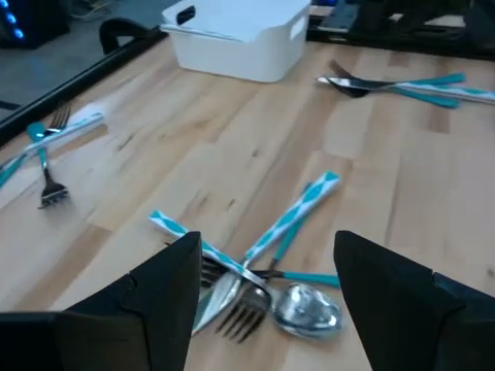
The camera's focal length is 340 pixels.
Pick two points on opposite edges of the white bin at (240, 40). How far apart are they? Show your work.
True size ~ 19.9 cm
Edge pixels: (172, 41), (304, 41)
Size in pixels = 304 - 172 = 132 px
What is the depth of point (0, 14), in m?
2.869
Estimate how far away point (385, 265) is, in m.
0.079
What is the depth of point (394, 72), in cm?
48.1
